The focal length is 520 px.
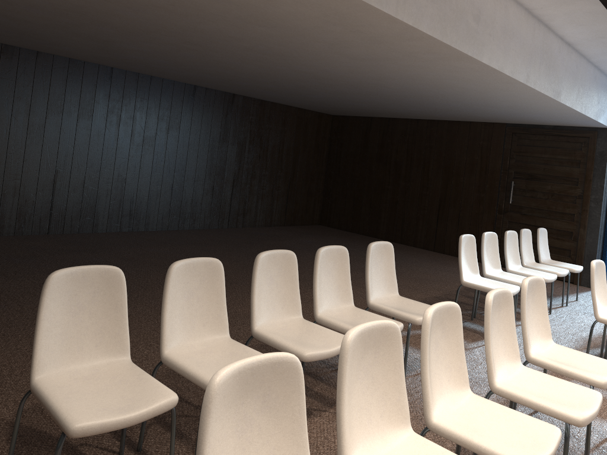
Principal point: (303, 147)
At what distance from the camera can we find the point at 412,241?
392 inches

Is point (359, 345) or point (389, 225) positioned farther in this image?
point (389, 225)

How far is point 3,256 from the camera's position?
576 centimetres

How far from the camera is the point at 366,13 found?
3.36 m

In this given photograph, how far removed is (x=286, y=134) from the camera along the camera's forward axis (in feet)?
34.4

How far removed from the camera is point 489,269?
18.6ft

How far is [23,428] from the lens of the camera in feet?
8.44

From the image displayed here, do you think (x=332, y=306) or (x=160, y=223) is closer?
(x=332, y=306)

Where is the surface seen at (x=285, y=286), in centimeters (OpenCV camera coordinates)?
(-11, 88, 328)

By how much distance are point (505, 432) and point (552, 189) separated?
23.0ft

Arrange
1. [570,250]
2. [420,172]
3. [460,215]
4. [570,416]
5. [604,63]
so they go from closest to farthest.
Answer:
[570,416]
[604,63]
[570,250]
[460,215]
[420,172]

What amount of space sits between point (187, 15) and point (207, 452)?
3.23 metres

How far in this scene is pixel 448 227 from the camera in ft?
31.1

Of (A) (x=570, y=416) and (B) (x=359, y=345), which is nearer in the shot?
(B) (x=359, y=345)

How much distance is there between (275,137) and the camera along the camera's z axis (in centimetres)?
1030

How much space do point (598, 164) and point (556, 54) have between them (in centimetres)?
307

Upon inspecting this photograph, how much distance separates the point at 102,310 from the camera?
237 centimetres

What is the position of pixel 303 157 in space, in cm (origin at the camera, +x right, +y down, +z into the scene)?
(1, 21, 1095)

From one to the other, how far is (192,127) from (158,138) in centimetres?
68

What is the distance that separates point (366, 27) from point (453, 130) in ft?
20.9

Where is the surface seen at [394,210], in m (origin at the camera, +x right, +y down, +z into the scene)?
(1.80, 1.25, 10.28)

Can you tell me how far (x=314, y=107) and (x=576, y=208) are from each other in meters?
4.91

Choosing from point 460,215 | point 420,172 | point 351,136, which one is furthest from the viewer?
point 351,136
